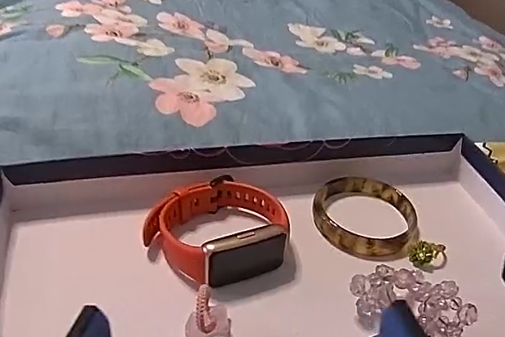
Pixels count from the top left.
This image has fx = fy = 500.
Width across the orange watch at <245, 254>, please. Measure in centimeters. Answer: Best guess: 6.8 centimeters.
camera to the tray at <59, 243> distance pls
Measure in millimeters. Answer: It's roughly 250 millimeters from the lens.
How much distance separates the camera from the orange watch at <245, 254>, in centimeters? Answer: Approximately 23.3 centimeters.
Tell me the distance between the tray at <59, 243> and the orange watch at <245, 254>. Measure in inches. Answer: Around 3.9 inches, point to point.
